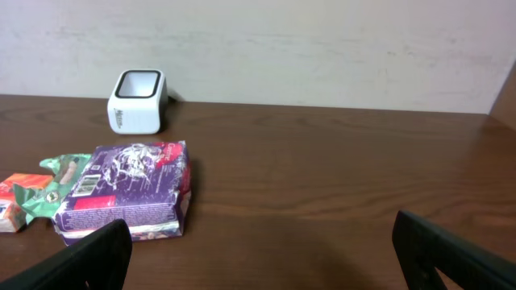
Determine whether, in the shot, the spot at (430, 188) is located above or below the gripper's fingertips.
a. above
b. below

a

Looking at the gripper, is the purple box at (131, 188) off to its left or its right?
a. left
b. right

a

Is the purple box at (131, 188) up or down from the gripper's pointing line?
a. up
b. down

b

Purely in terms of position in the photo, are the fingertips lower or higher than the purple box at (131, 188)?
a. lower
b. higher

a

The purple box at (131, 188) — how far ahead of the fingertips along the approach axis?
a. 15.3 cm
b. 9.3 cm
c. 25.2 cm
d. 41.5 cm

a

